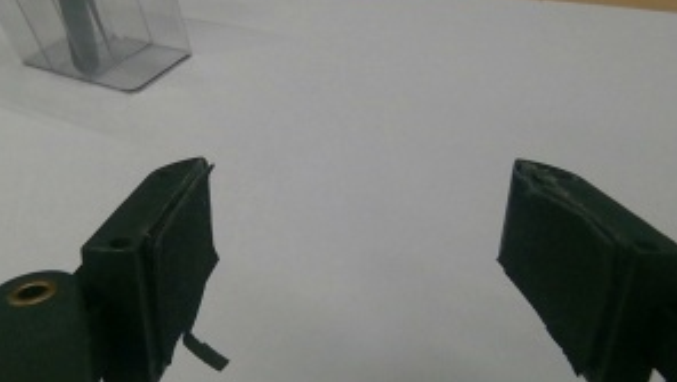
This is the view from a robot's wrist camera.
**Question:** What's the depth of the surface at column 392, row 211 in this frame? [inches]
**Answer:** Roughly 8.5 inches

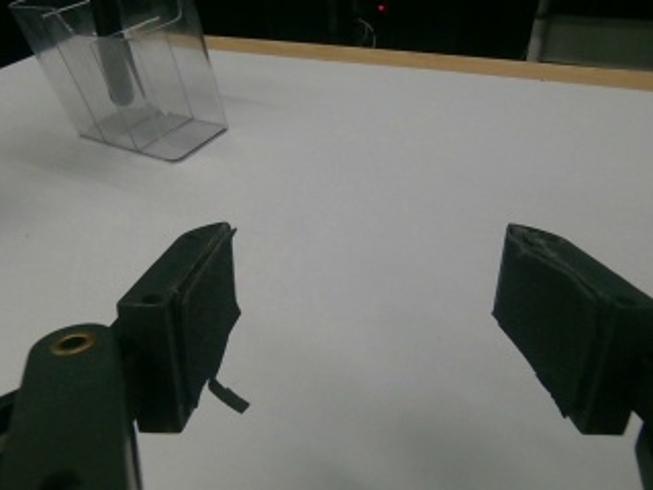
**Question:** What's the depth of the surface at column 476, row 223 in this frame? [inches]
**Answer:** Roughly 9.1 inches

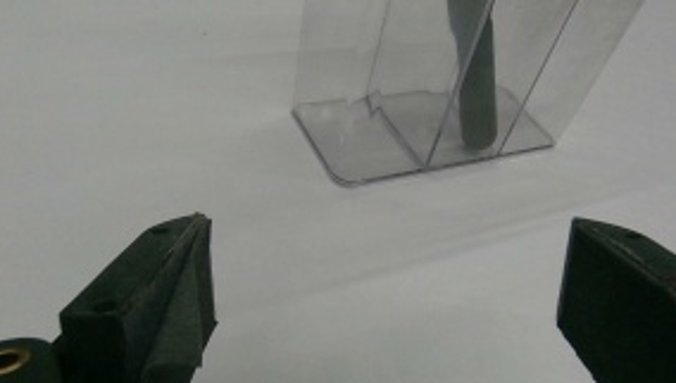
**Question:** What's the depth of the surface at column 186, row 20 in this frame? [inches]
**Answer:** Roughly 11.9 inches

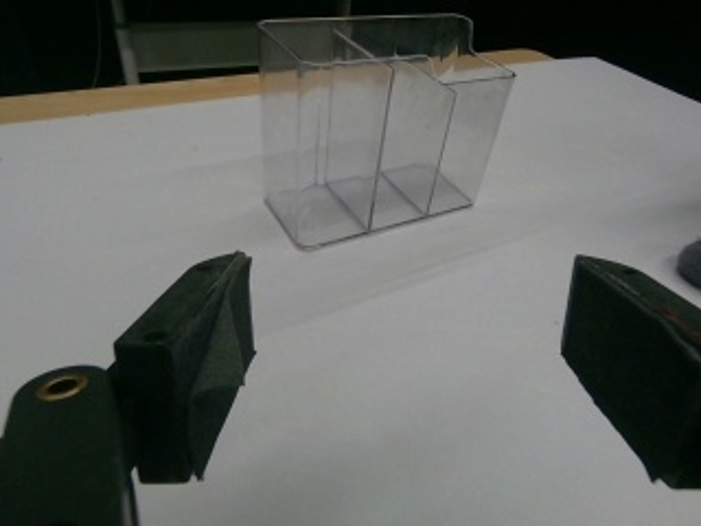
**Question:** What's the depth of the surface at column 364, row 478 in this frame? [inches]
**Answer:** Roughly 6.7 inches

